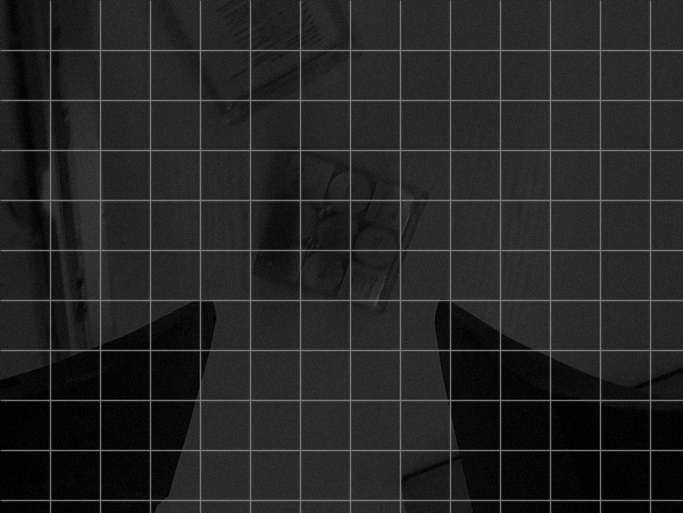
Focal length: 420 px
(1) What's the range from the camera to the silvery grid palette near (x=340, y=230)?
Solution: 20.7 centimetres
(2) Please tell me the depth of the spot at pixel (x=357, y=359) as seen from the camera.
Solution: 23.3 centimetres
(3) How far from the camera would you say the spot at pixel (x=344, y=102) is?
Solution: 19.7 centimetres
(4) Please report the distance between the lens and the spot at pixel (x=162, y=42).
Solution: 18.8 centimetres
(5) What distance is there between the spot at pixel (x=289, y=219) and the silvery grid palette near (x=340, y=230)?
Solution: 2.5 centimetres
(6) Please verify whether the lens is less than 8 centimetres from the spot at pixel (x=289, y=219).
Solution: No
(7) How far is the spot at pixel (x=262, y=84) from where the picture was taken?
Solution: 18.5 centimetres
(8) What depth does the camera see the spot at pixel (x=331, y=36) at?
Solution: 18.1 centimetres
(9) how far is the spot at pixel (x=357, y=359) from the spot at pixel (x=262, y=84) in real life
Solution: 14.7 centimetres
